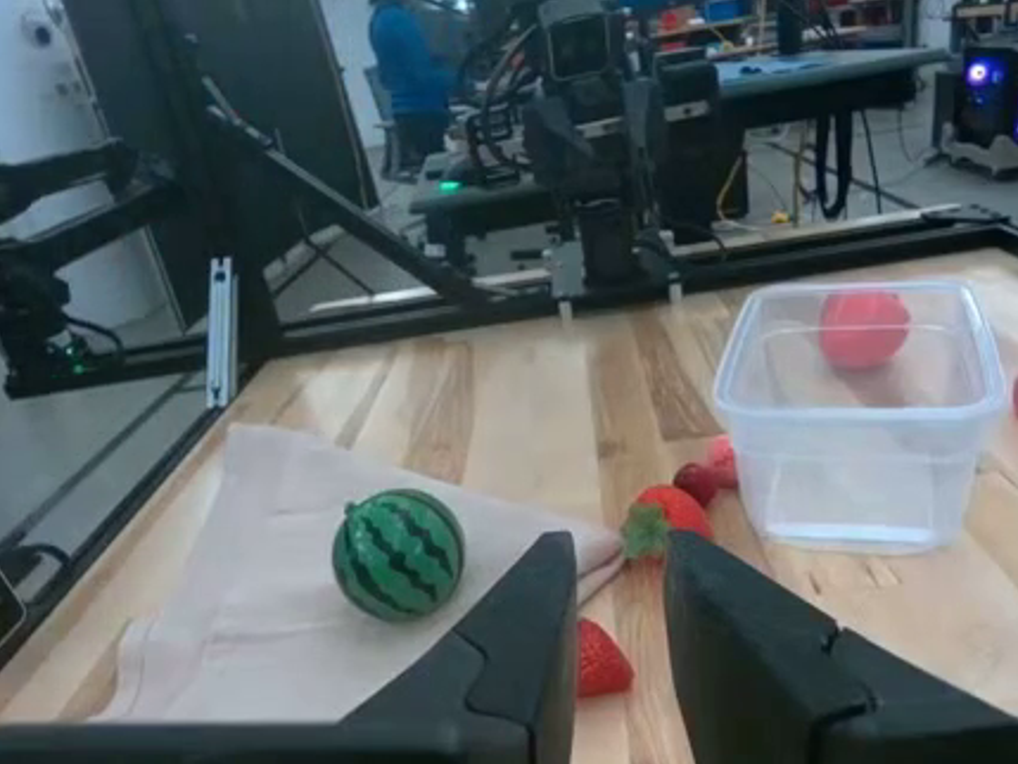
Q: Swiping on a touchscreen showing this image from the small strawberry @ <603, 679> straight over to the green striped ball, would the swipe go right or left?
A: Left.
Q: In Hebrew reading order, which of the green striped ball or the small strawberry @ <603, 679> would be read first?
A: The small strawberry.
